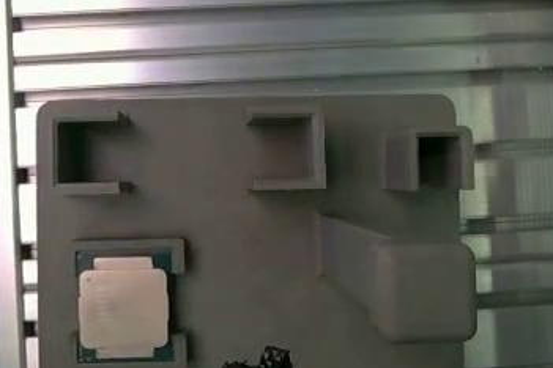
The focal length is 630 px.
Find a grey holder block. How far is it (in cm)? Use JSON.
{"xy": [437, 147], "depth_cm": 30.7}
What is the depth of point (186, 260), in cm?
32.0
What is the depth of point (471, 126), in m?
0.33
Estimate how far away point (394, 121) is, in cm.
32.7
